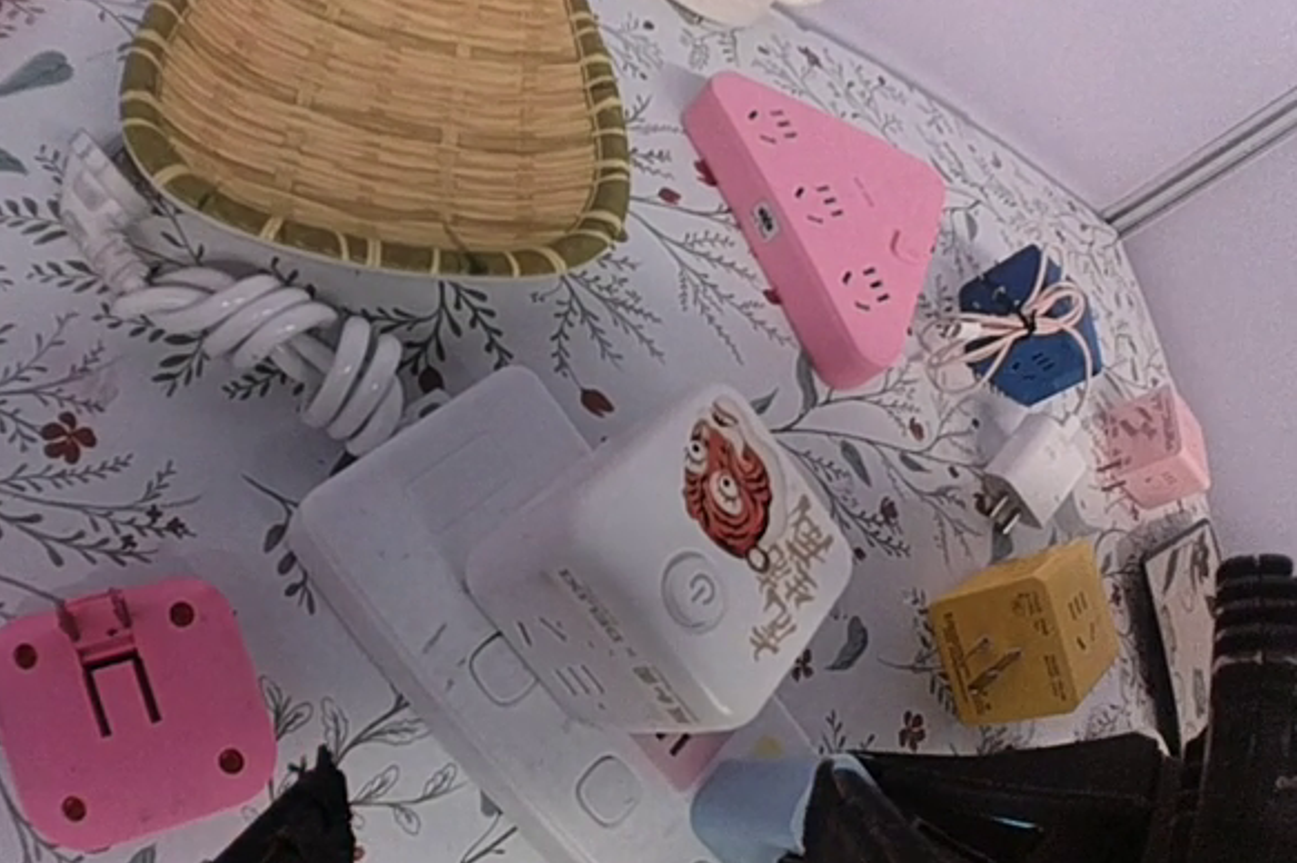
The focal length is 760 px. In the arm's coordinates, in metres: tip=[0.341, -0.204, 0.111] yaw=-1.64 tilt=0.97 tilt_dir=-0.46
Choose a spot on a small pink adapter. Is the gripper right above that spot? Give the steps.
Small pink adapter: at (835, 205)
Where the gripper would land: (387, 775)
Gap right in the picture ≈ 0.161 m
Gap up in the picture ≈ 0.221 m
Picture right, in the arm's axes = (cos(yaw), sin(yaw)) = (cos(-1.64), sin(-1.64)) = (-0.069, -0.998)
Picture up, in the arm's axes = (-sin(yaw), cos(yaw)) = (0.998, -0.069)
Move = gap right × picture right + gap up × picture up = 0.161 × (-0.069, -0.998) + 0.221 × (0.998, -0.069) = (0.209, -0.176) m
New position = tip + move = (0.341, -0.204) + (0.209, -0.176) = (0.550, -0.380) m
Distance to move = √(0.209² + (-0.176)²) = 0.273 m
Lined up (within 0.02 m)? 0.273 ≥ 0.02, so no
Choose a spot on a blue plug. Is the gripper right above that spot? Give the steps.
Blue plug: at (1042, 370)
Where the gripper would land: (387, 775)
Gap right in the picture ≈ 0.324 m
Gap up in the picture ≈ 0.184 m
Picture right, in the arm's axes = (cos(yaw), sin(yaw)) = (cos(-1.64), sin(-1.64)) = (-0.069, -0.998)
Picture up, in the arm's axes = (-sin(yaw), cos(yaw)) = (0.998, -0.069)
Move = gap right × picture right + gap up × picture up = 0.324 × (-0.069, -0.998) + 0.184 × (0.998, -0.069) = (0.161, -0.336) m
New position = tip + move = (0.341, -0.204) + (0.161, -0.336) = (0.502, -0.540) m
Distance to move = √(0.161² + (-0.336)²) = 0.373 m
Lined up (within 0.02 m)? 0.373 ≥ 0.02, so no
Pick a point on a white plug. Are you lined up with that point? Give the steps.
White plug: at (1037, 465)
Where the gripper would land: (387, 775)
Gap right in the picture ≈ 0.291 m
Gap up in the picture ≈ 0.123 m
Picture right, in the arm's axes = (cos(yaw), sin(yaw)) = (cos(-1.64), sin(-1.64)) = (-0.069, -0.998)
Picture up, in the arm's axes = (-sin(yaw), cos(yaw)) = (0.998, -0.069)
Move = gap right × picture right + gap up × picture up = 0.291 × (-0.069, -0.998) + 0.123 × (0.998, -0.069) = (0.103, -0.299) m
New position = tip + move = (0.341, -0.204) + (0.103, -0.299) = (0.444, -0.503) m
Distance to move = √(0.103² + (-0.299)²) = 0.316 m
Lined up (within 0.02 m)? 0.316 ≥ 0.02, so no
